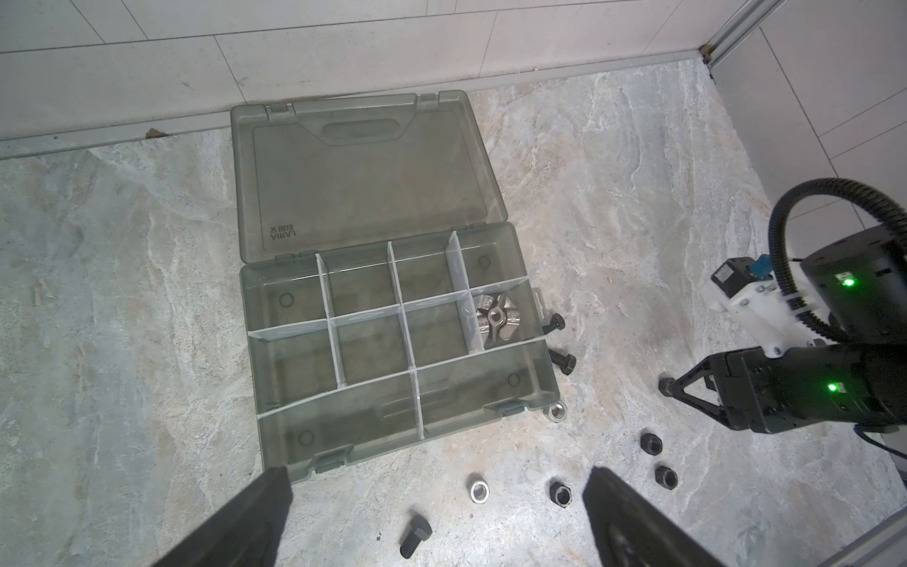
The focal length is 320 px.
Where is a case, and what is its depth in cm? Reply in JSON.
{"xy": [373, 431], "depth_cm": 34.8}
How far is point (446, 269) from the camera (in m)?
0.397
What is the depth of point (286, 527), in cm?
31.7
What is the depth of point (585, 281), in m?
0.432
